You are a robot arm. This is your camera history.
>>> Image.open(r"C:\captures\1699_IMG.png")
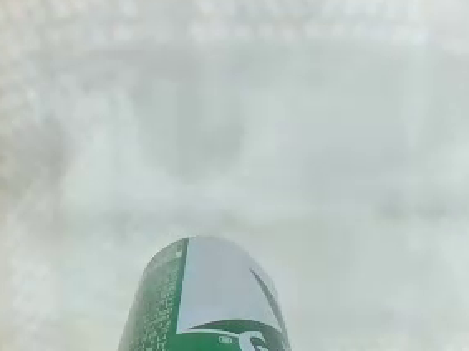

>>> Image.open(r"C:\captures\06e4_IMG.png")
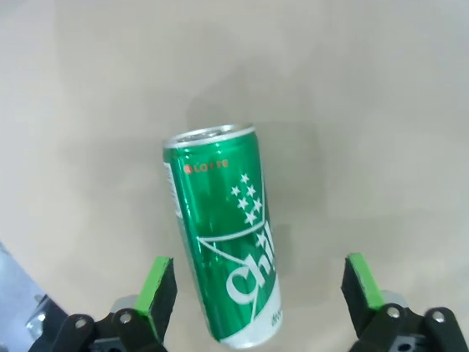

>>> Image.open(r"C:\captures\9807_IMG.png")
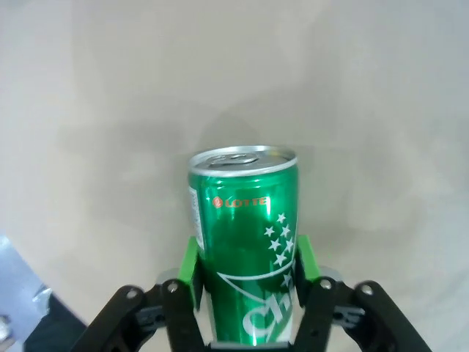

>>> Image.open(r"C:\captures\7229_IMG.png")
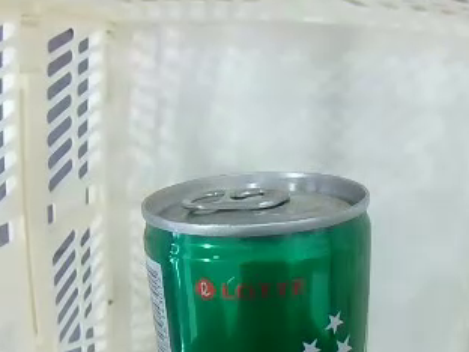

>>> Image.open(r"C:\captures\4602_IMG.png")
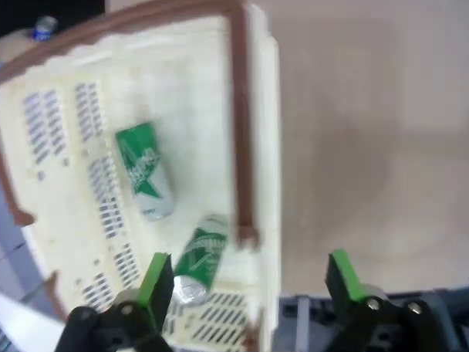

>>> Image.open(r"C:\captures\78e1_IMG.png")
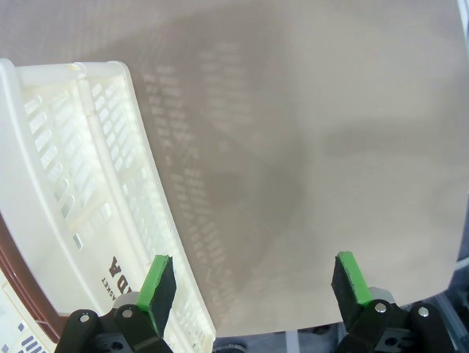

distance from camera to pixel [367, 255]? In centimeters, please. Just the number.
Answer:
31.5
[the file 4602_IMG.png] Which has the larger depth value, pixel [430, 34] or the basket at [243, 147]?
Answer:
pixel [430, 34]
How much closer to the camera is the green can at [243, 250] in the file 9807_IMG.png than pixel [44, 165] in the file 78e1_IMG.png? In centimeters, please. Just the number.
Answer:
2.5
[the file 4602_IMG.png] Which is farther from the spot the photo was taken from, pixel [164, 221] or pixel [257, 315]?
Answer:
pixel [164, 221]
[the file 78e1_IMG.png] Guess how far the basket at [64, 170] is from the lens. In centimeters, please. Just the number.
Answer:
15.7
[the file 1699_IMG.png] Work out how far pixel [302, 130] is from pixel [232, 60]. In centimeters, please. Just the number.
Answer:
5.0
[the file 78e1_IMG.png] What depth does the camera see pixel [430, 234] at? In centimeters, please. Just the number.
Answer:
30.0
